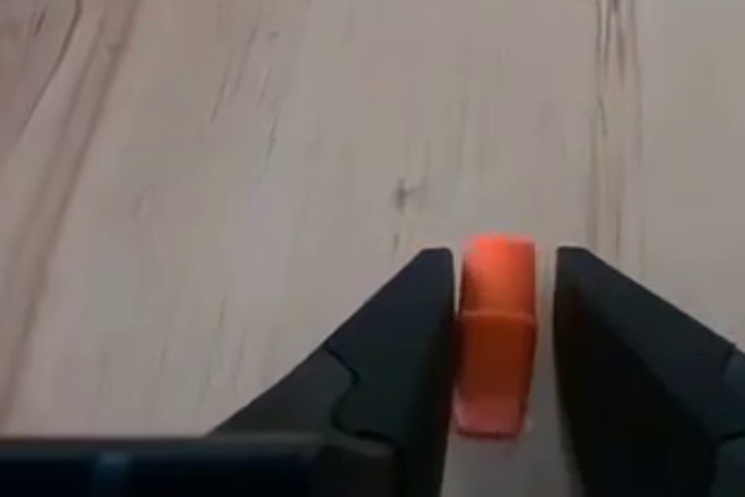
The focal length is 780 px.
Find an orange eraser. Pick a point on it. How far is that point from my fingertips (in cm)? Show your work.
Where the fingertips would meet: at (516, 290), depth ≈ 11.0 cm
Orange eraser: at (495, 316), depth ≈ 9.4 cm
Forward = object depth - fingertip depth = 9.4 - 11.0 = -1.6 cm
Right of the fingertips ≈ -0.4 cm
Down from the fingertips ≈ 0.1 cm
Straight-line distance = √(forward² + right² + down²) = √((-1.6)² + (-0.4)² + 0.1²) = 1.7 cm
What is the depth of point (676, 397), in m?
0.064
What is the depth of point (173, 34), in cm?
13.5
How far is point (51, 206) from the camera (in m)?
0.119
